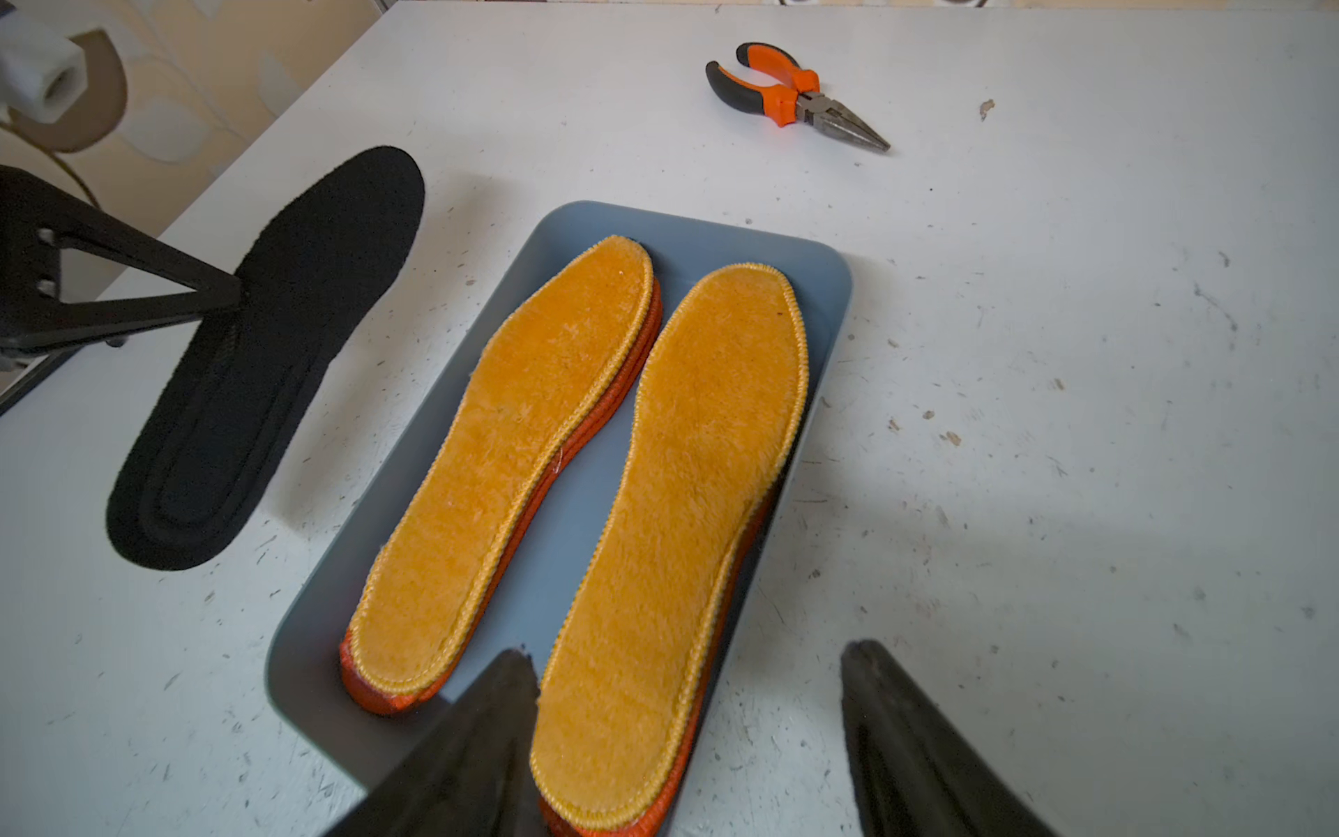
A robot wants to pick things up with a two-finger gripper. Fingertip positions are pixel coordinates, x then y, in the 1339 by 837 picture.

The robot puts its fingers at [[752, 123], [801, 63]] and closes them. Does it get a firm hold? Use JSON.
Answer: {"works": true}

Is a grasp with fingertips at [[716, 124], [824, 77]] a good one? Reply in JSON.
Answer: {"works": true}

